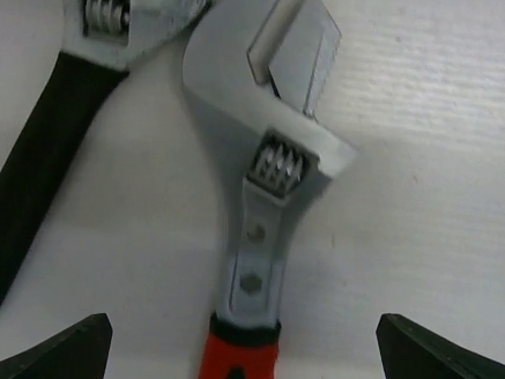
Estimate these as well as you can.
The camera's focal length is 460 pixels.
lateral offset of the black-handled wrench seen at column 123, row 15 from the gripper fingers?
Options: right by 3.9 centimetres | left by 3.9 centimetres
left by 3.9 centimetres
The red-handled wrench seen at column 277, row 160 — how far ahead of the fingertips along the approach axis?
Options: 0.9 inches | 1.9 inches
1.9 inches
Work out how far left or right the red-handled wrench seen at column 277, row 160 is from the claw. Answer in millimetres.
right by 13 millimetres
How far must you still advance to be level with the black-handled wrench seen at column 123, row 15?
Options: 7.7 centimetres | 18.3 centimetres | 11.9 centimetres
7.7 centimetres
